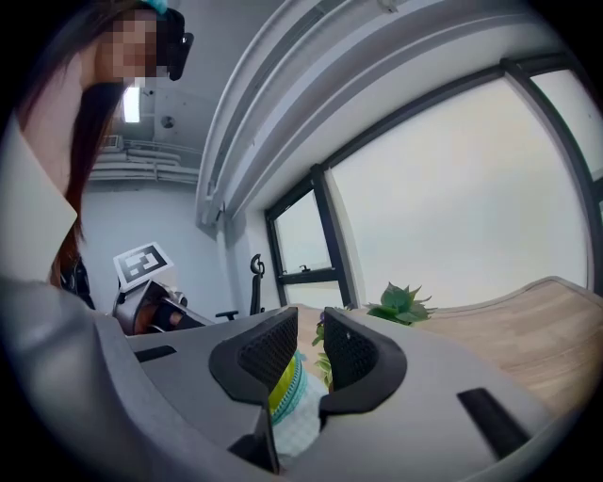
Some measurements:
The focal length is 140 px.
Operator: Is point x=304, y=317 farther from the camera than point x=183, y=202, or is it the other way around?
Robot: point x=183, y=202
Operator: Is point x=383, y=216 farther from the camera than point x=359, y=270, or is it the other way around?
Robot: point x=359, y=270
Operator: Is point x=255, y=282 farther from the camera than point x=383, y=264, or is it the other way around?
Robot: point x=255, y=282
